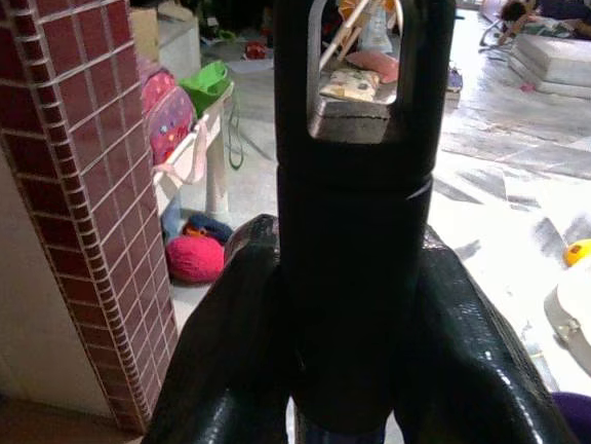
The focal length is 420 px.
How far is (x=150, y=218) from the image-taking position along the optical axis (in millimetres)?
576

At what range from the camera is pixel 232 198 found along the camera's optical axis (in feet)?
4.093

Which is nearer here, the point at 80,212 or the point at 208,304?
the point at 208,304

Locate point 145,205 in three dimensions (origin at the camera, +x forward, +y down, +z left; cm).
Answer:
(55.2, -2.3, 19.9)

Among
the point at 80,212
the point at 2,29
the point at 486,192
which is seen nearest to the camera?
the point at 2,29

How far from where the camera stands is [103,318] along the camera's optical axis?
0.547 metres

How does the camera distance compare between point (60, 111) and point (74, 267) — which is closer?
point (60, 111)

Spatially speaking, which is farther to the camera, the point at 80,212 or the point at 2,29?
the point at 80,212

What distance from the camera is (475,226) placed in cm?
120.7

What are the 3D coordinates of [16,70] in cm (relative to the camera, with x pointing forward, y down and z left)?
(33.4, -12.2, 22.4)

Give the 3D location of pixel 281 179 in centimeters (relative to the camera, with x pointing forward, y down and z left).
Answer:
(6.2, -0.6, 0.2)

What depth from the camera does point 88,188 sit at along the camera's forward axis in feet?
1.383

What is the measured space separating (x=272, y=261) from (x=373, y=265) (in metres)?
0.019

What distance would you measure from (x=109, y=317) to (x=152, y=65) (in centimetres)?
50.1

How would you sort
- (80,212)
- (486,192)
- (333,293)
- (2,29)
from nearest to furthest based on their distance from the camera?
(333,293)
(2,29)
(80,212)
(486,192)

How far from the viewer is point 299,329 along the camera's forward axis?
6.7 centimetres

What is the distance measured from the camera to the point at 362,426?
0.078m

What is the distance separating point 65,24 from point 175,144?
46.0 cm

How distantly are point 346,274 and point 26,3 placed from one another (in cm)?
35.5

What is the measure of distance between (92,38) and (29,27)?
68 millimetres

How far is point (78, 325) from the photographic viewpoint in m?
0.566

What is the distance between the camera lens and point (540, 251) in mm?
1142
